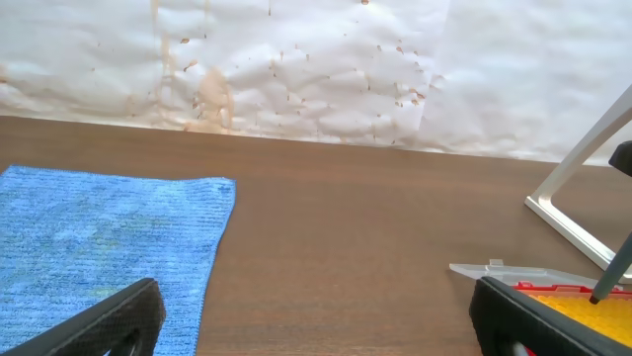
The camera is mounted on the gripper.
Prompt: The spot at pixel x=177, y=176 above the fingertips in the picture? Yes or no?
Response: Yes.

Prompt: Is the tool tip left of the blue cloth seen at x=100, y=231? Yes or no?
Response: No

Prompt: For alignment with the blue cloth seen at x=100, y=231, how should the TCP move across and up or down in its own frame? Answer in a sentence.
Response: The gripper should go 9.3 inches left and 5.0 inches down.

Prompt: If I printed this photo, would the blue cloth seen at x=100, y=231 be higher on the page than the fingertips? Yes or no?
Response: Yes.

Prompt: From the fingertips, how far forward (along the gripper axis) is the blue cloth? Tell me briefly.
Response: 7.6 inches or so.

